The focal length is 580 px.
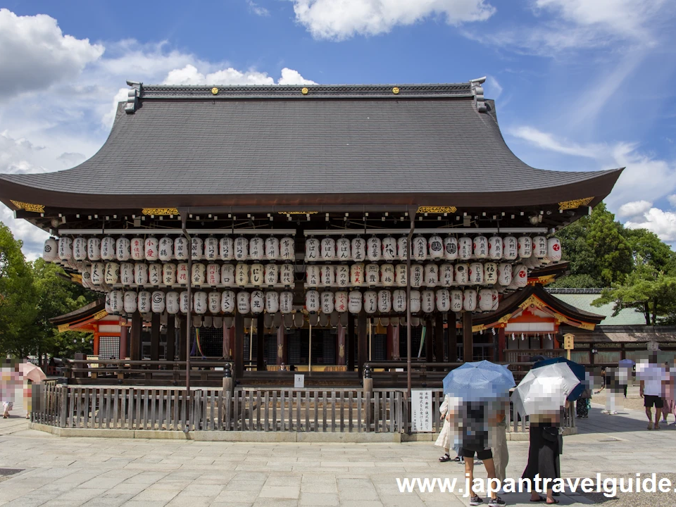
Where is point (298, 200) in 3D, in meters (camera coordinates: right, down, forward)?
(-0.93, -1.23, 13.45)

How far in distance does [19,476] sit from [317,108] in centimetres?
1405

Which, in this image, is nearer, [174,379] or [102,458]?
[102,458]

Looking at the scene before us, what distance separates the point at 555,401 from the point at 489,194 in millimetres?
7166

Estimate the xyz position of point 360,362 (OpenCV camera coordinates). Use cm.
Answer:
(56, 281, 1502)

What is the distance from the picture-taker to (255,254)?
14258 mm

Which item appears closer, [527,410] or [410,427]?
[527,410]

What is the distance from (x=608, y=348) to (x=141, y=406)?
2686 cm

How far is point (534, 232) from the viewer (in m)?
15.0

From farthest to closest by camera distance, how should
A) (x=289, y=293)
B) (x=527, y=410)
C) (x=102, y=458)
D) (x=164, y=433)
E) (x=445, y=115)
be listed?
(x=445, y=115) > (x=289, y=293) > (x=164, y=433) > (x=102, y=458) > (x=527, y=410)

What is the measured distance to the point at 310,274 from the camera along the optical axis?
14.7m

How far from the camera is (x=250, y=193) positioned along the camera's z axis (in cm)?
1345

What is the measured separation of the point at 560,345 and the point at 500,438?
2578 cm

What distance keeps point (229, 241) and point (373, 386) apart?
5.06 metres

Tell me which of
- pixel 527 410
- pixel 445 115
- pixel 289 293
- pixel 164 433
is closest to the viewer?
pixel 527 410

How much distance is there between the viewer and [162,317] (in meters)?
16.3

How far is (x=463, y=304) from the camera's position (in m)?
15.3

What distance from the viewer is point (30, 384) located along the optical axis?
49.9 ft

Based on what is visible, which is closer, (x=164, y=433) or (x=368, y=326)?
(x=164, y=433)

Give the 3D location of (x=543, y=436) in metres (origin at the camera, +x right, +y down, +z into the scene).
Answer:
(2.65, 2.38, 7.79)

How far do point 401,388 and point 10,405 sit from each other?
37.2 ft

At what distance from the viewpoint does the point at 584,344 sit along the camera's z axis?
32.0 metres

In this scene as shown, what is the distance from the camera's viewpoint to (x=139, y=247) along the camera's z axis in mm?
14121
